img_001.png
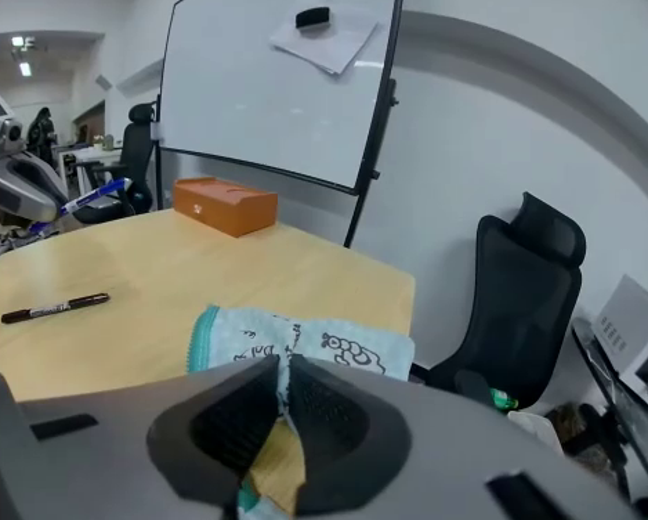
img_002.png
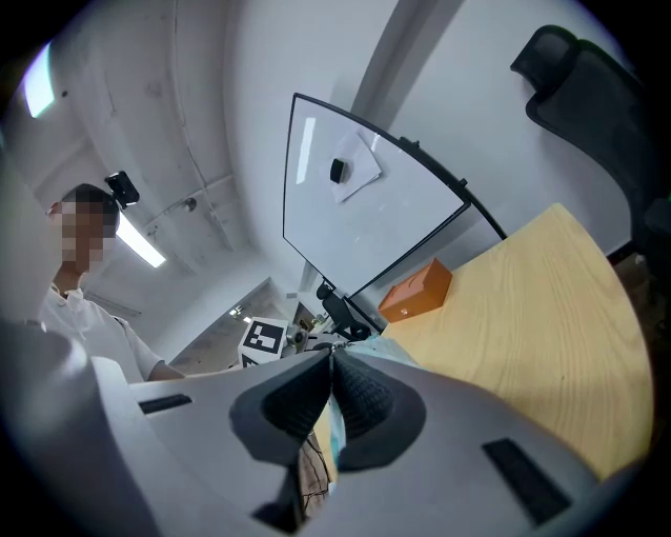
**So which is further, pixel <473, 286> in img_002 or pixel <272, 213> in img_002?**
pixel <272, 213> in img_002

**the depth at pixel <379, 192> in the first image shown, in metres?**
0.832 m

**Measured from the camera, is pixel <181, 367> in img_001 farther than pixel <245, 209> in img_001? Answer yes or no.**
no

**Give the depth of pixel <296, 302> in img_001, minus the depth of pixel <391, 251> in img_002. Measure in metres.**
-0.512 m

